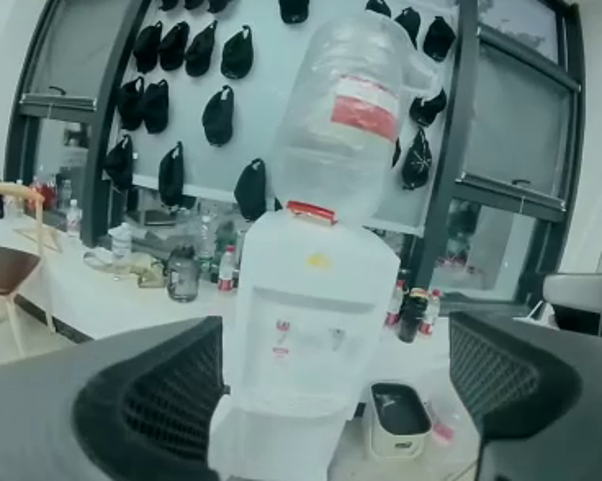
Between pixel (372, 301) and pixel (260, 80), which is further from where the shot was taken?

Pixel (260, 80).

Do you have the bottle in sight? Yes or no?

Yes.

What's the 3D distance pixel (254, 87) to pixel (406, 7) in m?

0.853 m.

